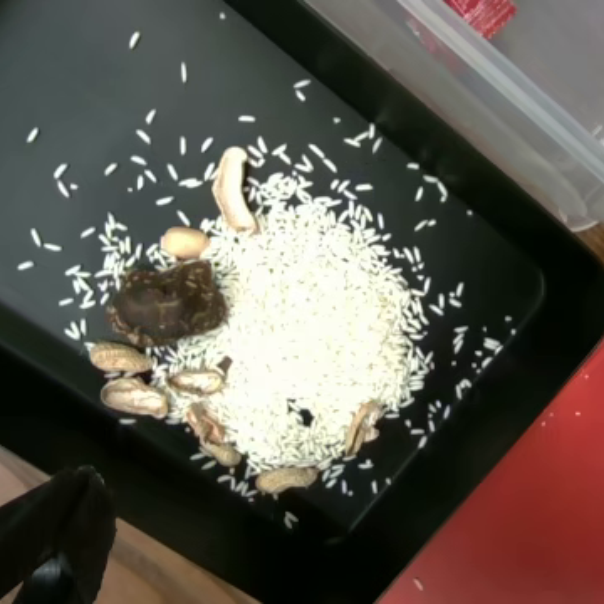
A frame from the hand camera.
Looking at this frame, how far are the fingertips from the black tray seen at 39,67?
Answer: Around 20.6 cm.
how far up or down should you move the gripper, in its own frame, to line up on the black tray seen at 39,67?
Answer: Up 6.2 cm.
